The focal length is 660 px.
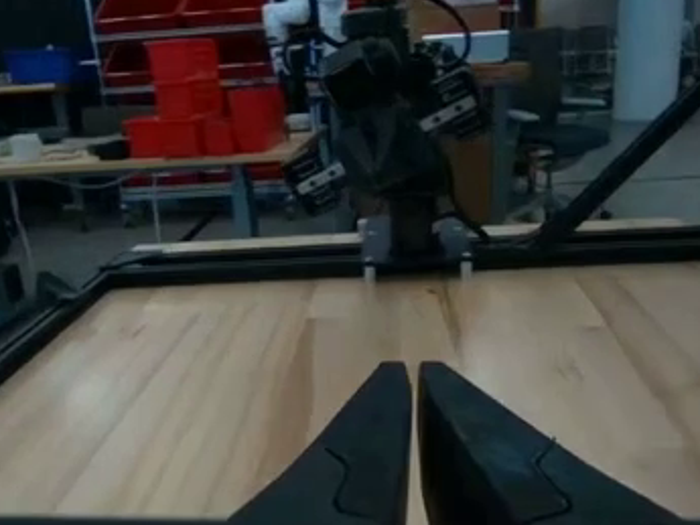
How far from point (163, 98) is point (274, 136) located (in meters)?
0.417

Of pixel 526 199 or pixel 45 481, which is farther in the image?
pixel 526 199

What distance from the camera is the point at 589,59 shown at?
4779 mm

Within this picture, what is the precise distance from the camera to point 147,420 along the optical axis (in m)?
0.480

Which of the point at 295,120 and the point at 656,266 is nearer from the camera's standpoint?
the point at 656,266

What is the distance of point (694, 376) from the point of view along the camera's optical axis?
0.484 meters

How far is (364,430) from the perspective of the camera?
0.079 m

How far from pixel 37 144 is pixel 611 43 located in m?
3.893

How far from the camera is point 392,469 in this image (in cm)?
7.0

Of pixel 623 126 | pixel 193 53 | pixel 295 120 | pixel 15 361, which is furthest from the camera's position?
pixel 623 126

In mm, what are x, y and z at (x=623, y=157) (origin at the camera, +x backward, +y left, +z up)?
(-714, -300, 115)

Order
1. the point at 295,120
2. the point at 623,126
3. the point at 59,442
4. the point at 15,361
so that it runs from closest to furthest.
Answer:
the point at 59,442 → the point at 15,361 → the point at 295,120 → the point at 623,126

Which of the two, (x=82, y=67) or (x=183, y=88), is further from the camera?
(x=82, y=67)

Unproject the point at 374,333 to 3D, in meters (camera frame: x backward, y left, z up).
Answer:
(-0.597, -0.023, -0.065)

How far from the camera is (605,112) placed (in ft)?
15.935

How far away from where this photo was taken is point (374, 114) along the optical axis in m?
0.574

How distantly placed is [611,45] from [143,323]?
4.876 m

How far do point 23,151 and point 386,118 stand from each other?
108.74 inches

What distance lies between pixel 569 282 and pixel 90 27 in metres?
3.853

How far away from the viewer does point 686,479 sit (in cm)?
37.4

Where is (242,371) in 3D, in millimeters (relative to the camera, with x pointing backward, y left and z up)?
(-544, 89, -91)

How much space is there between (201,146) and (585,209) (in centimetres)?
190.1

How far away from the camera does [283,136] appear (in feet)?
8.211
